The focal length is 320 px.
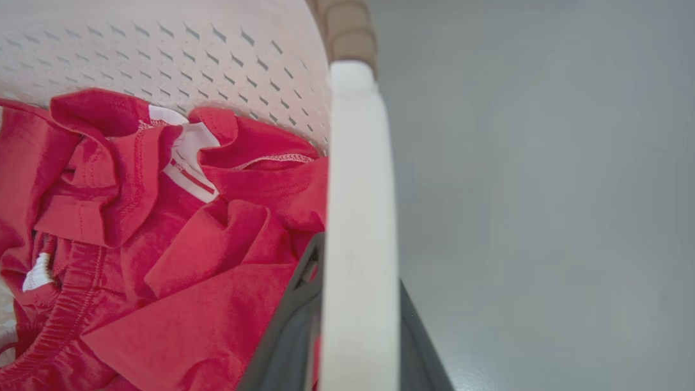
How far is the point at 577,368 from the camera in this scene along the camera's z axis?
143 millimetres

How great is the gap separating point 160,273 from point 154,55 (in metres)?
0.11

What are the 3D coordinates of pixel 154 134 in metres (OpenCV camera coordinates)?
(-0.104, -0.033, 0.167)

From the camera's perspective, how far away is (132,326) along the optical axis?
14.6 cm

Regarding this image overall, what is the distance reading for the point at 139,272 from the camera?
165mm

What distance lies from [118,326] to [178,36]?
5.46 inches

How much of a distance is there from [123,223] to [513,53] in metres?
0.24

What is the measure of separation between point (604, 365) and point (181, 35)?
246mm

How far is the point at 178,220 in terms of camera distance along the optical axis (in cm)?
17.4

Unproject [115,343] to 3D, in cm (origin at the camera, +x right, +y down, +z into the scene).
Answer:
(-11.1, 7.1, 14.1)

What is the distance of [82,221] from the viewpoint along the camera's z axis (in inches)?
6.43

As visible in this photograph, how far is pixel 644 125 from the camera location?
0.17 m

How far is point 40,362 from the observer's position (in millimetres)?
150

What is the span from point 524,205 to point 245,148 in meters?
0.15

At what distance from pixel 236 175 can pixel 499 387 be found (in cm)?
17.7

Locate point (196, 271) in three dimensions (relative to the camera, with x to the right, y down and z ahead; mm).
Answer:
(-80, 40, 162)

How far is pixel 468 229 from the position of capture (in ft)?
0.56

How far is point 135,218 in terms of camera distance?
0.568ft
